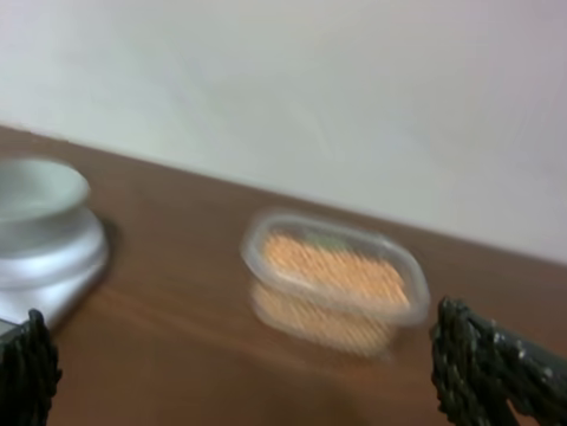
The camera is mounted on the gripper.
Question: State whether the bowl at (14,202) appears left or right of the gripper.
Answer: left

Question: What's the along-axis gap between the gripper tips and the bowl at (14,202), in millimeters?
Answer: 282

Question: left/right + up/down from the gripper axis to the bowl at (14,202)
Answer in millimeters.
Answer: left by 225, down by 82

